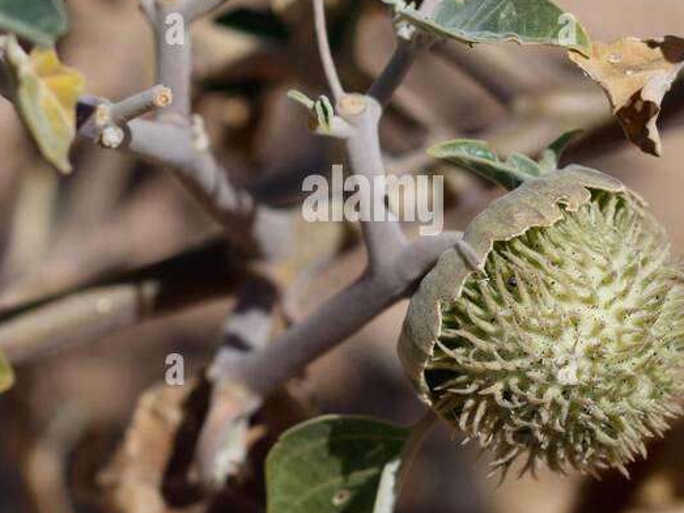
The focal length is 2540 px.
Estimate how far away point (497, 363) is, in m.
0.287
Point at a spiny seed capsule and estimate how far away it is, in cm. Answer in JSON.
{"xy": [560, 327], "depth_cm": 28.6}
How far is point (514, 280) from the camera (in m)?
0.290
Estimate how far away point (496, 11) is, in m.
0.278
